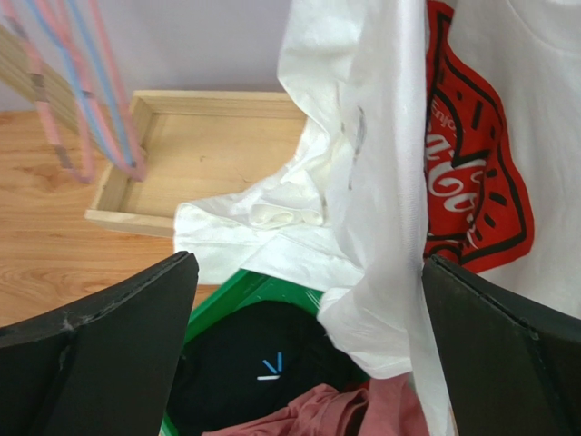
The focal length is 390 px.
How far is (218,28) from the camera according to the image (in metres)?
0.560

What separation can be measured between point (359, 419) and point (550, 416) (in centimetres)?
35.0

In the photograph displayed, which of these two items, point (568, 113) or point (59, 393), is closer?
point (59, 393)

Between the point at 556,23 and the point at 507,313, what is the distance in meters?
0.163

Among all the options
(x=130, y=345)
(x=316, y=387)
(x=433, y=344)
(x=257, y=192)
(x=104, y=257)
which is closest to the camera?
(x=130, y=345)

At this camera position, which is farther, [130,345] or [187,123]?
[187,123]

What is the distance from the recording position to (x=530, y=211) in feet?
0.782

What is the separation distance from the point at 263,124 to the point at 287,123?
1.58 inches

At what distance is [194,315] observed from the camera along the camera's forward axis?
492mm

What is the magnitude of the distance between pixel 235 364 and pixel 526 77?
42.3cm

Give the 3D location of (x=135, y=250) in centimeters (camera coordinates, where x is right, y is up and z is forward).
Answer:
(-24.1, -5.0, 62.2)

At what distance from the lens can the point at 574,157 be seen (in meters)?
0.182

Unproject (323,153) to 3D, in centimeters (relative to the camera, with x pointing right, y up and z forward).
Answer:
(4.4, 8.5, 50.8)

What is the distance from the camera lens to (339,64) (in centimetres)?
44.1

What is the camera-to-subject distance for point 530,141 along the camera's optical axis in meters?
0.225

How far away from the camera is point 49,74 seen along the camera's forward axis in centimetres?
48.2

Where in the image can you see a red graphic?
(473, 182)

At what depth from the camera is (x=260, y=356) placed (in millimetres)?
475
